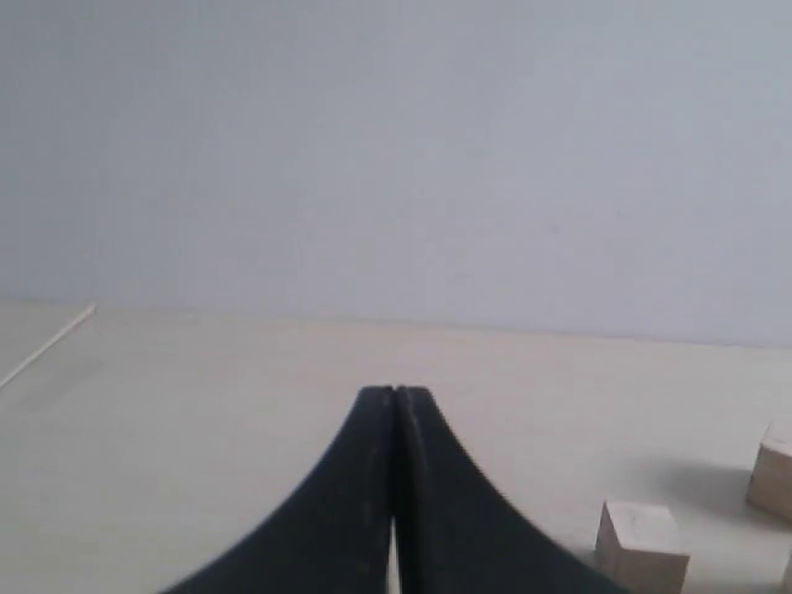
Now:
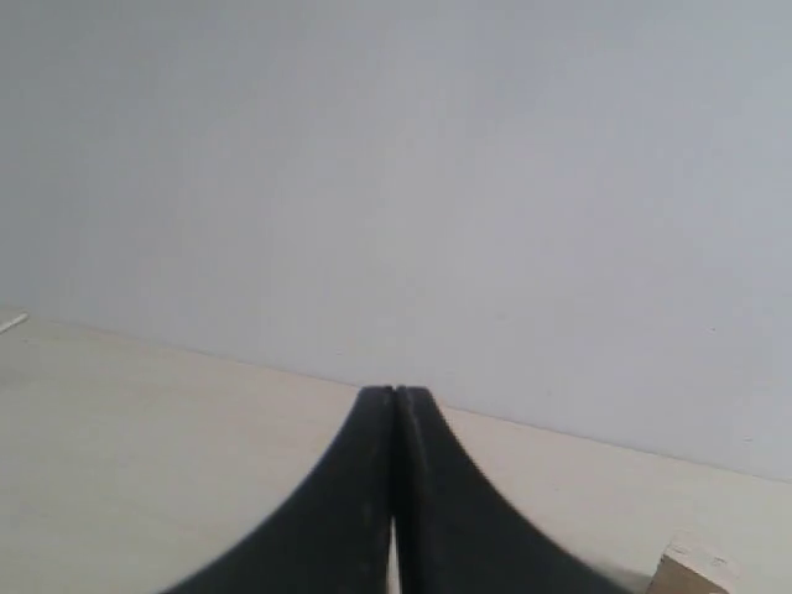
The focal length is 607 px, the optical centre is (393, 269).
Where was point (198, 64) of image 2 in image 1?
[201, 32]
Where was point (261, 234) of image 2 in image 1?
[295, 194]
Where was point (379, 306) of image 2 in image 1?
[423, 247]
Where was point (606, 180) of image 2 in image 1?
[643, 73]
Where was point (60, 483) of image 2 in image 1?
[145, 457]
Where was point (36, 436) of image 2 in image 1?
[117, 418]
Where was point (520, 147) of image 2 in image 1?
[544, 56]
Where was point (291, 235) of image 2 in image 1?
[324, 190]
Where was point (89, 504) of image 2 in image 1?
[175, 473]
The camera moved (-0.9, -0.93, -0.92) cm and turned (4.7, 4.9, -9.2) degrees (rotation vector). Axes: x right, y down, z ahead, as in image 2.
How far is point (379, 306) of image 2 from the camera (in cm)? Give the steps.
In image 1: (423, 247)
Lens distortion: small
Without the rotation = (423, 247) rotated by (-4.7, -4.9, 9.2) degrees = (370, 298)
Disparity in x = 370 - 379 = -9 px, too small to triangulate
Estimated depth ≈ 66.4 cm
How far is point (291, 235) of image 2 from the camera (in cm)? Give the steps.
In image 1: (324, 190)
Lens distortion: small
Without the rotation = (324, 190) rotated by (-4.7, -4.9, 9.2) degrees = (281, 225)
Disparity in x = 281 - 291 = -10 px
Pixels from centre = 281 - 393 = -112 px
Depth = (focal length · move right - pixels from centre · move ahead) / disparity = (607 · (-0.9) - (-112) · (-0.92)) / (-10) = (-546.3 - 103.04) / (-10) = -649.34 / (-10) = 64.9 cm
